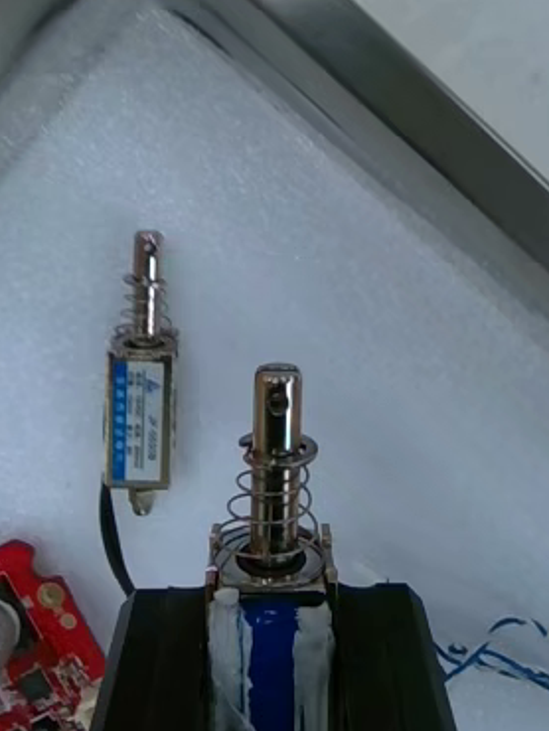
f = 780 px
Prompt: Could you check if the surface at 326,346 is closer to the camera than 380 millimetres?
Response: Yep

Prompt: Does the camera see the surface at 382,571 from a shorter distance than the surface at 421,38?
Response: Nope

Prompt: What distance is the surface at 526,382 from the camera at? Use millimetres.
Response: 181

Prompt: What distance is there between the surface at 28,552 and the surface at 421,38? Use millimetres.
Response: 142

